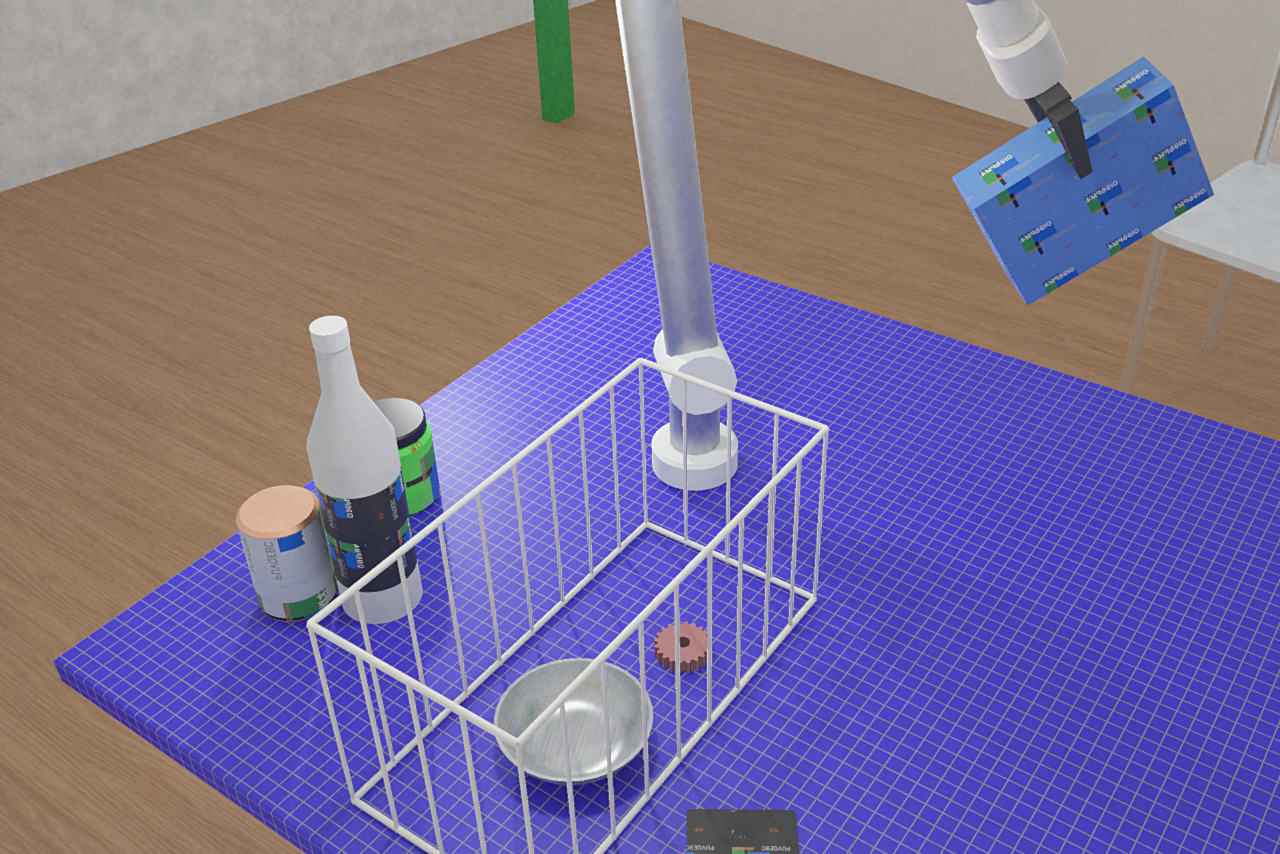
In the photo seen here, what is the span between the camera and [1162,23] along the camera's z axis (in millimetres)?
3494

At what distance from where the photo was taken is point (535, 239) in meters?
3.446

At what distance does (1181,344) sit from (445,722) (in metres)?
2.361

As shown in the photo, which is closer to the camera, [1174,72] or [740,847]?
[740,847]

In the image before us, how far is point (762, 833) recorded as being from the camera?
39.22 inches

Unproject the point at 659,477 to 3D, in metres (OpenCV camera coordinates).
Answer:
(0.020, 0.053, 1.350)

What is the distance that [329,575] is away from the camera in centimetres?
120.0

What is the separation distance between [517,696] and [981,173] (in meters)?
0.662

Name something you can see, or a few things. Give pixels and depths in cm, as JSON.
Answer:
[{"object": "gear", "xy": [688, 647], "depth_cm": 114.1}, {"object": "can", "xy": [287, 552], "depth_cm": 114.7}]

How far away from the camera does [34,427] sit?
2809 millimetres

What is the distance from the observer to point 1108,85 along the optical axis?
1.221 m

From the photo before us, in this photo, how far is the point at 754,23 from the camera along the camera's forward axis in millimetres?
4597

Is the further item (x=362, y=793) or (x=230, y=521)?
(x=230, y=521)

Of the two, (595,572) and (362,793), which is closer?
(362,793)

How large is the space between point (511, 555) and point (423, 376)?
1718mm

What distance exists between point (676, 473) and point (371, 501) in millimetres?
344

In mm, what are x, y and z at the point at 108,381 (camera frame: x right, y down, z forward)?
(-1217, -104, 2948)

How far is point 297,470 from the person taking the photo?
104.64 inches
